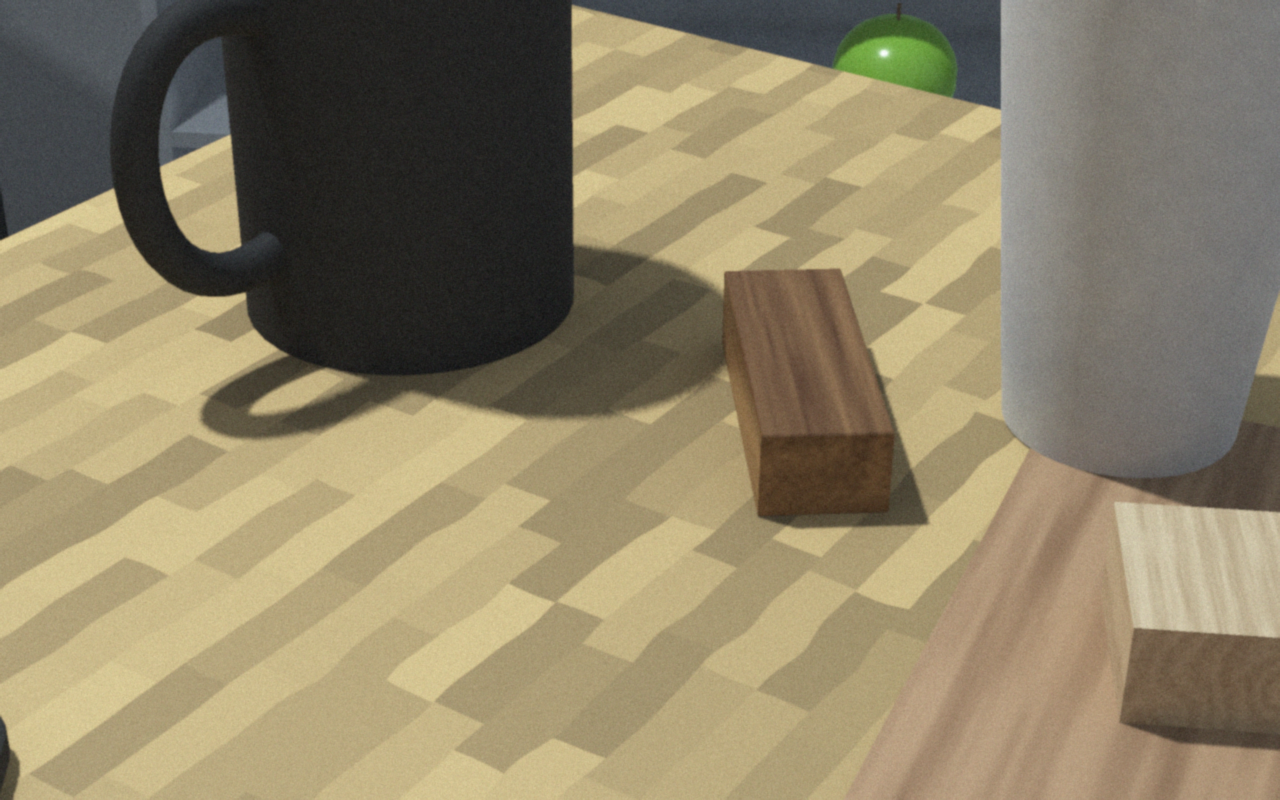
Input: Guess how far the block near (805,394) is from the lens. I need it in centimeters. Leave out the unit.
Output: 43.2
Input: How far is the mug near (372,174) from the block near (805,394)? I need it in centimeters. Leave out the unit.
Output: 10.4
Input: Which is closer to the camera if you compare pixel (851,402) and pixel (245,304)?
Output: pixel (851,402)
Input: In this picture, how far from the camera is the mug near (372,174)? I need it in centimeters. Leave out the unit.
Output: 45.1
Input: pixel (523,110) further from lens than pixel (1207,109)
Return a boolean.
Output: true
Input: Pixel (1275,324) closer than 30 cm to the lens? Return a boolean.
Output: false
